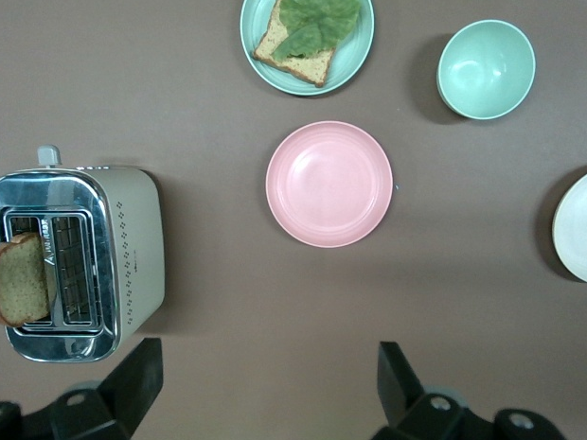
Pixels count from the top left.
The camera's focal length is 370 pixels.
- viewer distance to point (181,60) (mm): 578
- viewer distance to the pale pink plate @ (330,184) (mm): 600
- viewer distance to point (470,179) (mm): 590
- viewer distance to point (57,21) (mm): 575
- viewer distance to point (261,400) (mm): 660
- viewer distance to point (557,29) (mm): 554
